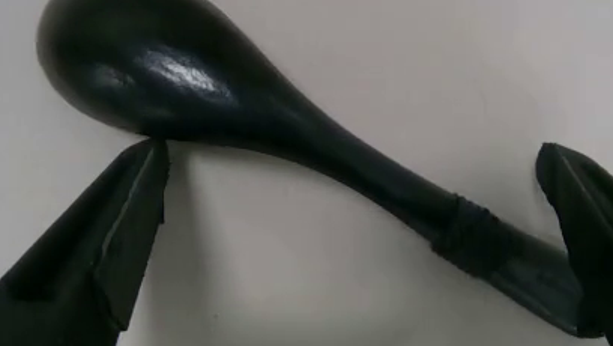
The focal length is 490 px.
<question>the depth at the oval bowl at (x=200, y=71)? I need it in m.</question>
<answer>0.116m</answer>
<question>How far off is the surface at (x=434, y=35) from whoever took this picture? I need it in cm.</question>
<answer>15.5cm</answer>
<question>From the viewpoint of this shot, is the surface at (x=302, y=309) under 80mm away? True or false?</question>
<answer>False</answer>
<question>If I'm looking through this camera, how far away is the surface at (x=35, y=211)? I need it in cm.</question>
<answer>13.5cm</answer>
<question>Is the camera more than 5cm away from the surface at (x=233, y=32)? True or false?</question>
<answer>True</answer>
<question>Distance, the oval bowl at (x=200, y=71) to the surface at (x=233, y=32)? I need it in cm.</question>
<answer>1.4cm</answer>
